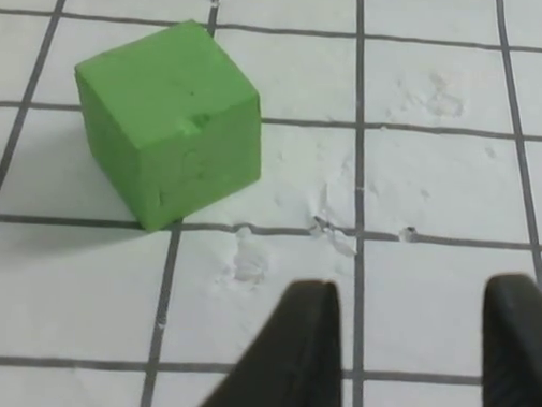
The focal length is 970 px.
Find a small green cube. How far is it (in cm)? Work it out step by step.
Position in the image: (165, 92)
Endpoints: (134, 42), (213, 201)
Size in the image = √((213 - 134)² + (201 - 42)²) = 178 px
Actual size ≈ 4.6 cm
Depth = focal length · actual size / size in the image = 970 · 4.6 / 178 = 25.1 cm
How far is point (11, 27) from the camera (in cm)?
30.2
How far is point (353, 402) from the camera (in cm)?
22.4
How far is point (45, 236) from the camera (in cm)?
24.8
